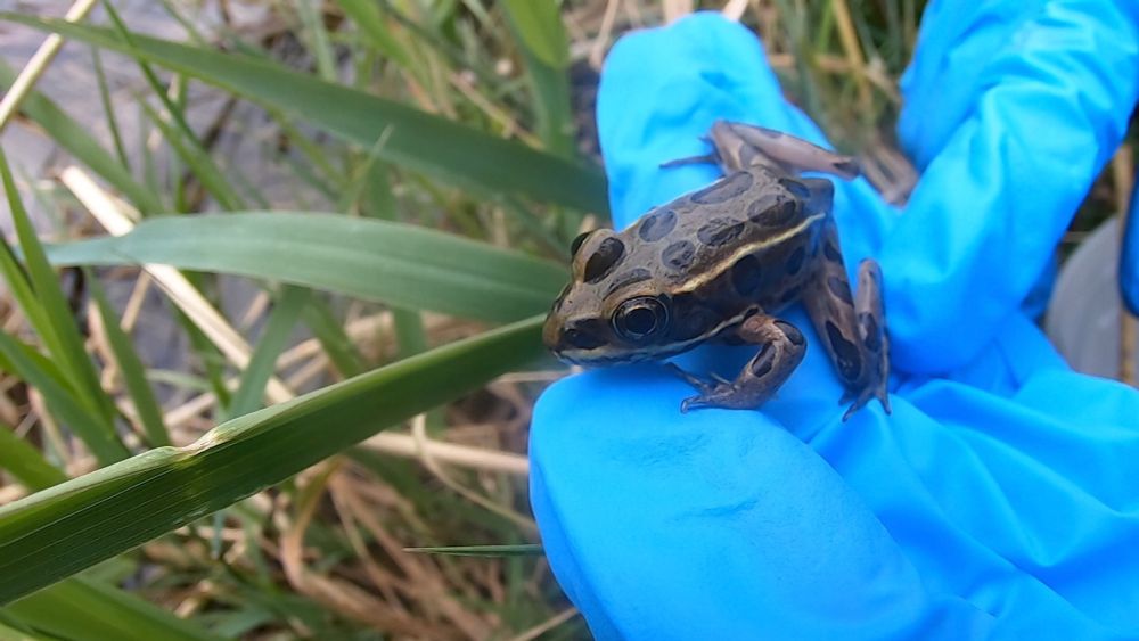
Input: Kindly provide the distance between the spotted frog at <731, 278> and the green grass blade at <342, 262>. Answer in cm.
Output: 4.7 cm.
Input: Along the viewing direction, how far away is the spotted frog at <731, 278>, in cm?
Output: 12.9 cm.
